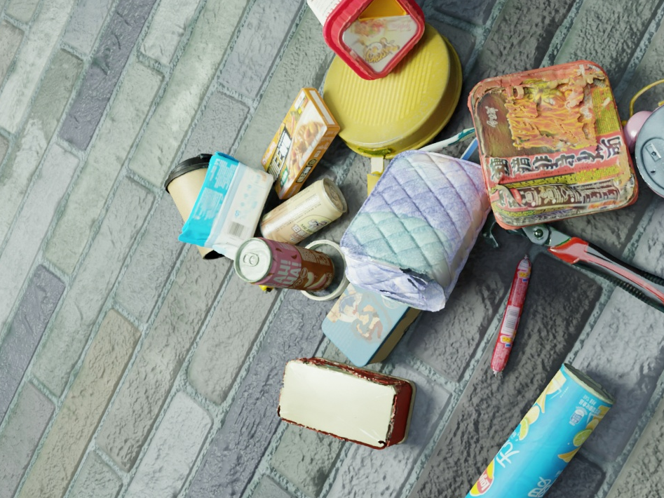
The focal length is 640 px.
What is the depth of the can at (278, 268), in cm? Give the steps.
Edges: (233, 258), (333, 275)
Real size ≈ 13.0 cm
Apparent size = √((333 - 233)² + (275 - 258)²) = 101 px
Distance from the camera = focal length × real size / apparent size = 640 × 13.0 / 101 = 82.4 cm
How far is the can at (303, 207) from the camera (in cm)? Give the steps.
Edges: (262, 236), (339, 187)
Real size ≈ 12.8 cm
Apparent size = √((339 - 262)² + (236 - 187)²) = 91 px
Distance from the camera = focal length × real size / apparent size = 640 × 12.8 / 91 = 90.0 cm
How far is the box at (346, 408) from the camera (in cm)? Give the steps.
Edges: (282, 386), (409, 419)
Real size ≈ 17.0 cm
Apparent size = √((409 - 282)² + (419 - 386)²) = 131 px
Distance from the camera = focal length × real size / apparent size = 640 × 17.0 / 131 = 83.1 cm
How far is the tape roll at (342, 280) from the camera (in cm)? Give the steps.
Edges: (323, 239), (323, 301)
Real size ≈ 8.8 cm
Apparent size = 301 - 239 = 62 px
Distance from the camera = focal length × real size / apparent size = 640 × 8.8 / 62 = 90.8 cm
